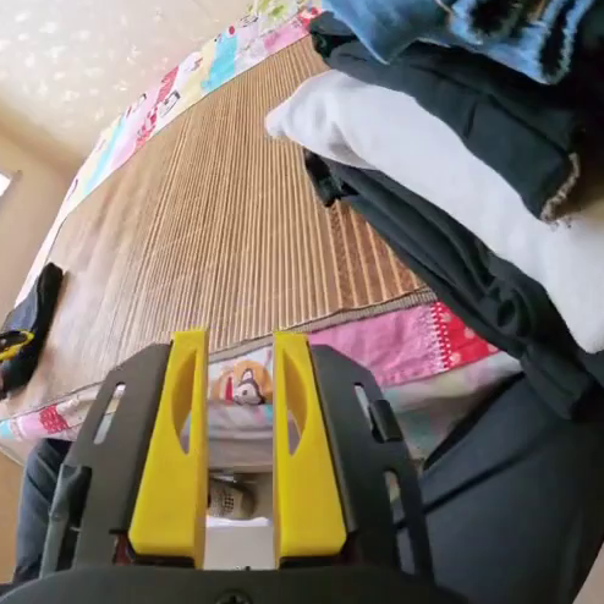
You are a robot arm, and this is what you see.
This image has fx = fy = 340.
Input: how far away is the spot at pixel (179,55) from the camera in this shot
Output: 4.0 feet from the camera.
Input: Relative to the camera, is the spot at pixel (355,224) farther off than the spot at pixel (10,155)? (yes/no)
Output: No
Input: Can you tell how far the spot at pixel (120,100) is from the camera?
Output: 4.4 feet from the camera.
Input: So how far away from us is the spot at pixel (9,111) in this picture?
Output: Maybe 3.9 feet.
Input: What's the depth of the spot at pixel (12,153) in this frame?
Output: I'd estimate 4.1 feet.
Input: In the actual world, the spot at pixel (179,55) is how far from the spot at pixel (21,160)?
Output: About 3.2 feet apart.
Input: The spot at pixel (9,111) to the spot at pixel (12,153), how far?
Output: I'd say 0.8 feet.
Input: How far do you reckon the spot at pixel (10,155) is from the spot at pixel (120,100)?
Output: It comes to 2.1 feet.
